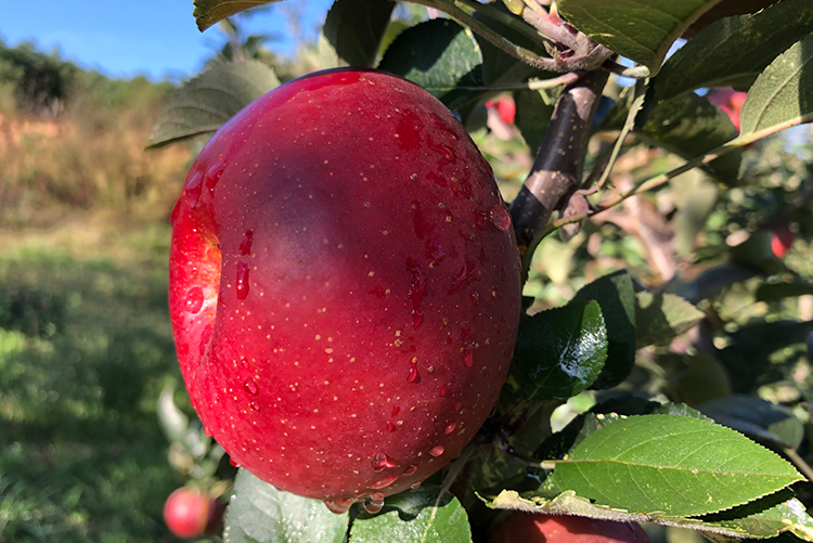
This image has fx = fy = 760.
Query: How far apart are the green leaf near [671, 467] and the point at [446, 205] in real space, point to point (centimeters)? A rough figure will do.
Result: 8 centimeters.
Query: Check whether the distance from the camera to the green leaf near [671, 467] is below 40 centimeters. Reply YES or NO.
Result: YES.
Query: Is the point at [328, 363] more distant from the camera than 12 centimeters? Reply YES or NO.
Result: YES.
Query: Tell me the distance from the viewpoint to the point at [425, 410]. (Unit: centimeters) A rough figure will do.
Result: 16 centimeters.
